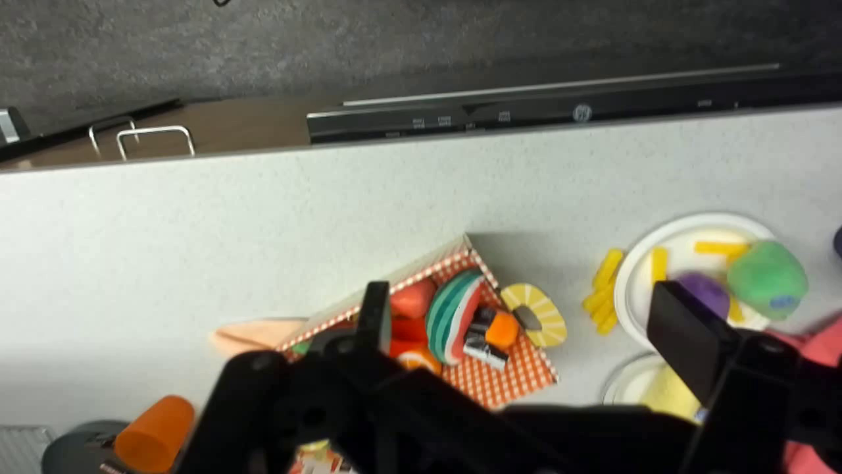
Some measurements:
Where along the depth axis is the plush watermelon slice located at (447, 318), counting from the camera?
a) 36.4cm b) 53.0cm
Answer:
b
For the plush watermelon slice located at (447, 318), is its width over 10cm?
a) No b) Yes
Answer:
a
